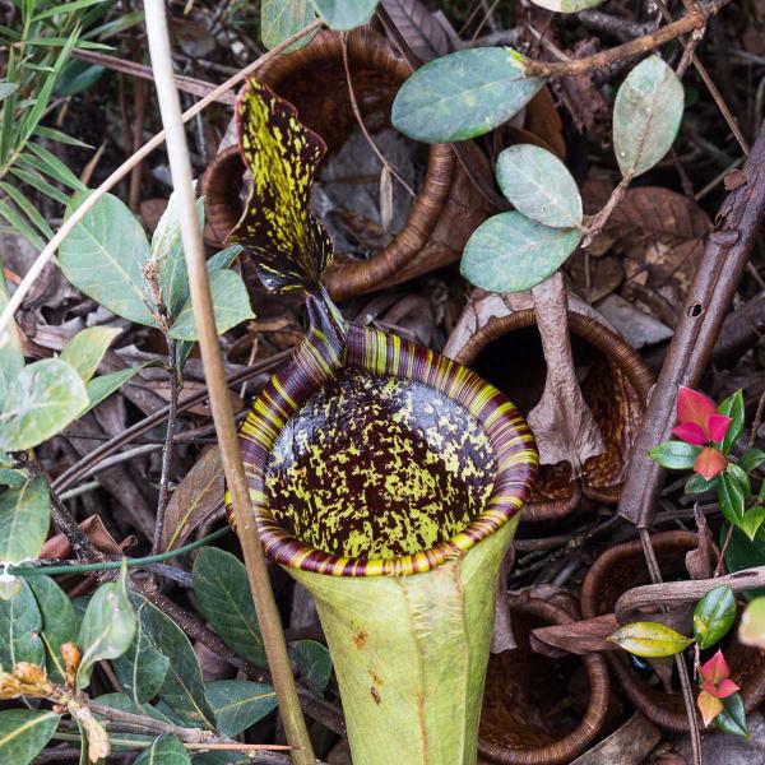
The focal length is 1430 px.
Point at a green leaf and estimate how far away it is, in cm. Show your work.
Pixel: (463, 94)
Opposite edges: (392, 119), (542, 79)
Span in pixels = √((542 - 392)² + (119 - 79)²) = 155 px
Actual span ≈ 4.5 cm
Distance = focal length × actual span / span in pixels = 1430 × 4.5 / 155 = 41.5 cm
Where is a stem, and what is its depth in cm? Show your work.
Pixel: (112, 565)
Opposite edges: (10, 573), (230, 529)
Span in pixels = √((230 - 10)² + (573 - 529)²) = 224 px
Actual span ≈ 6.5 cm
Distance = focal length × actual span / span in pixels = 1430 × 6.5 / 224 = 41.5 cm
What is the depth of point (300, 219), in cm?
40.8
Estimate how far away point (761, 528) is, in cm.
44.5
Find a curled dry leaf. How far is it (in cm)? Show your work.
Pixel: (561, 388)
Opposite edges: (548, 281), (576, 474)
Span in pixels = √((576 - 548)² + (474 - 281)²) = 195 px
Actual span ≈ 7.1 cm
Distance = focal length × actual span / span in pixels = 1430 × 7.1 / 195 = 52.1 cm
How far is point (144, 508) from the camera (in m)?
0.546
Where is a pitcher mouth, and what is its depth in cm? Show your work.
Pixel: (383, 462)
Opposite edges: (247, 480), (533, 444)
Span in pixels = √((533 - 247)² + (480 - 444)²) = 288 px
Actual span ≈ 9.3 cm
Distance = focal length × actual span / span in pixels = 1430 × 9.3 / 288 = 46.2 cm
